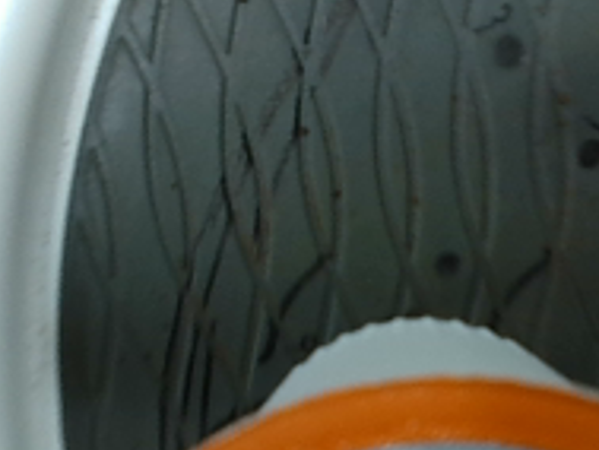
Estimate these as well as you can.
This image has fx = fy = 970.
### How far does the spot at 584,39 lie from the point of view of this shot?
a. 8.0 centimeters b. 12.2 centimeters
b

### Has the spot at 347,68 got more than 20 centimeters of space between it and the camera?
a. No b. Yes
a

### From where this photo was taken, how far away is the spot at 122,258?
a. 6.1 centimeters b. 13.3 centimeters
b

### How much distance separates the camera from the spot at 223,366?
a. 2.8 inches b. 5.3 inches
b

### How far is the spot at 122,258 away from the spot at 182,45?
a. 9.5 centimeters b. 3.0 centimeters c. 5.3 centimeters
b

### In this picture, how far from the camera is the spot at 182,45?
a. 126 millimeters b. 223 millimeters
a

